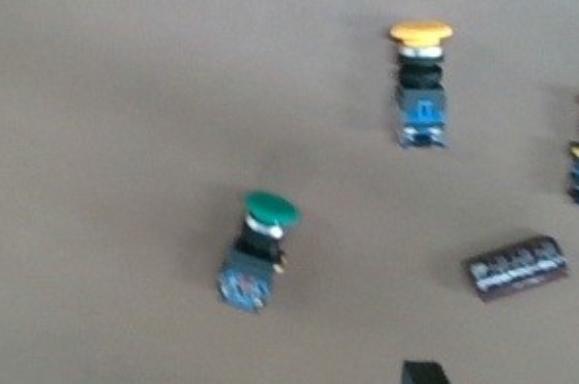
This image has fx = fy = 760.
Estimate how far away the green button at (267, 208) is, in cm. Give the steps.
Real span ≈ 3.8 cm
Endpoints: (246, 198), (295, 222)
Span in pixels = √((295 - 246)² + (222 - 198)²) = 55 px
Depth = focal length · real span / span in pixels = 760 · 3.8 / 55 = 52.5 cm
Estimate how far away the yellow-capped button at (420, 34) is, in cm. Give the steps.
Real span ≈ 3.9 cm
Endpoints: (389, 34), (452, 34)
Span in pixels = 452 - 389 = 63 px
Depth = focal length · real span / span in pixels = 760 · 3.9 / 63 = 47.0 cm
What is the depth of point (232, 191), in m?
0.551
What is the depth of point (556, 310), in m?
0.546
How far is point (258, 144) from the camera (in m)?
0.543
